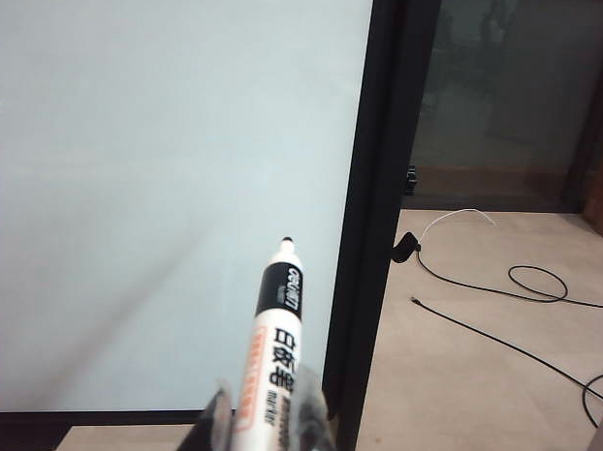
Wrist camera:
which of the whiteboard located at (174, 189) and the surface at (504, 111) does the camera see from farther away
the surface at (504, 111)
